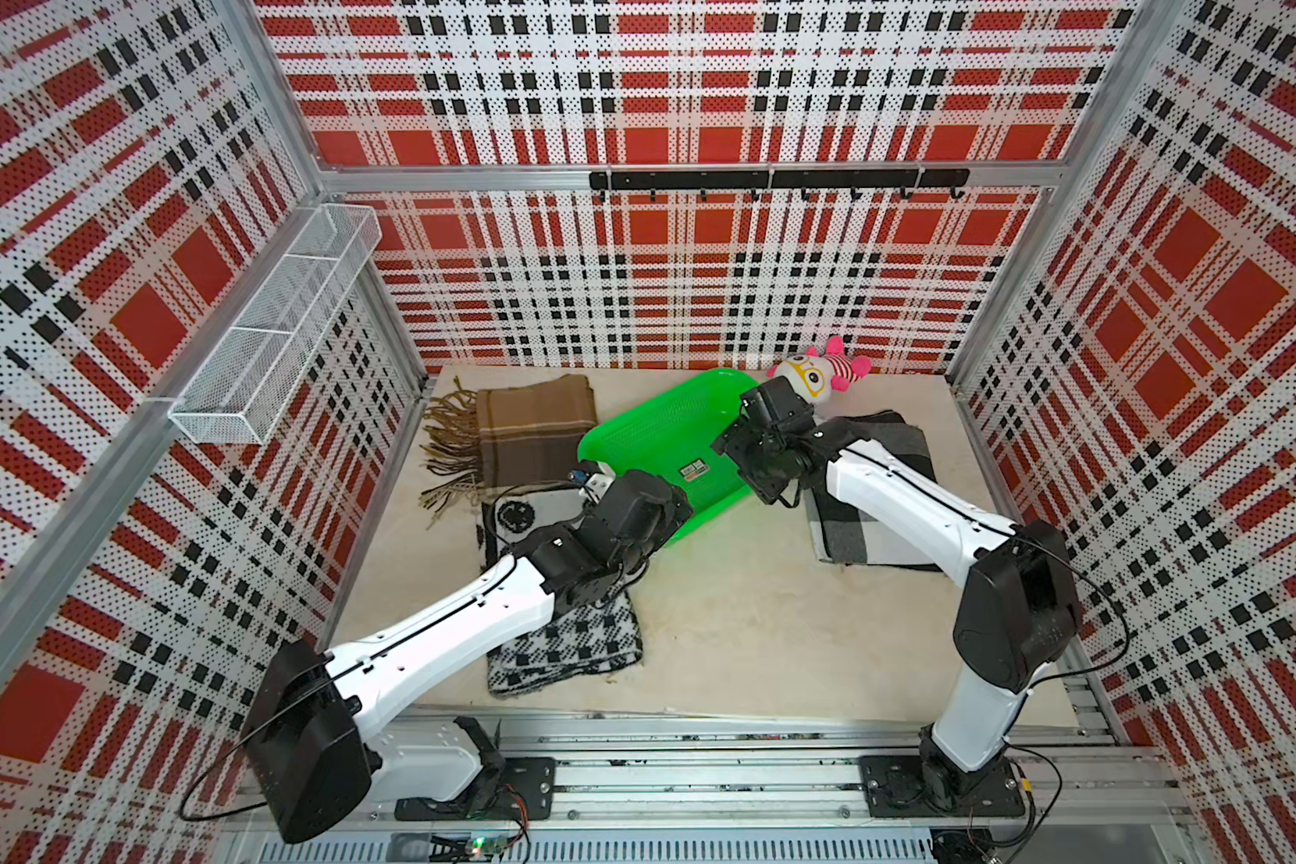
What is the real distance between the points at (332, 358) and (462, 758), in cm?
70.0
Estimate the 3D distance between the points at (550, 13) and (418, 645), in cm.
78.5
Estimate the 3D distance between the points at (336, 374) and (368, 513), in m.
0.27
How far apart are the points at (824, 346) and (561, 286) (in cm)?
57.2
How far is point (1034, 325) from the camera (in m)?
1.03
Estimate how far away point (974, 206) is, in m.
0.98
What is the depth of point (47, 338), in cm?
52.7
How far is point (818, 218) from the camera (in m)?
1.00
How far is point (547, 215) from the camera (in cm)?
98.9
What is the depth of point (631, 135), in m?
0.88
